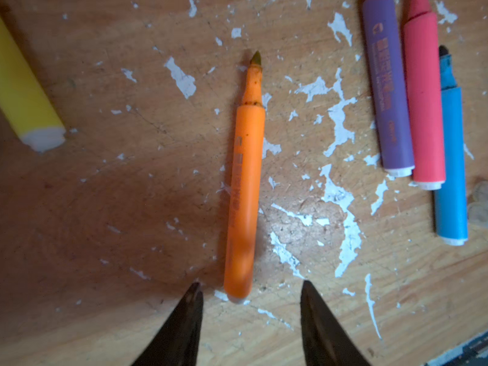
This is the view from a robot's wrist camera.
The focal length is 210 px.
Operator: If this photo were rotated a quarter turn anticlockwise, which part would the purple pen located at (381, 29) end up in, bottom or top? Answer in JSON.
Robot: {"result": "top"}
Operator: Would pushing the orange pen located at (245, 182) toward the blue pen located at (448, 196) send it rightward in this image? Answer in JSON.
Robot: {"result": "yes"}
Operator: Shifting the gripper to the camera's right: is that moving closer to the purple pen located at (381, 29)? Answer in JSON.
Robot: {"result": "yes"}
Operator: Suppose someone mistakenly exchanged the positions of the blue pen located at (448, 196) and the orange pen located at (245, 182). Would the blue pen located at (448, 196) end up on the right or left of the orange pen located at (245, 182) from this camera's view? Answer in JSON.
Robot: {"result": "left"}
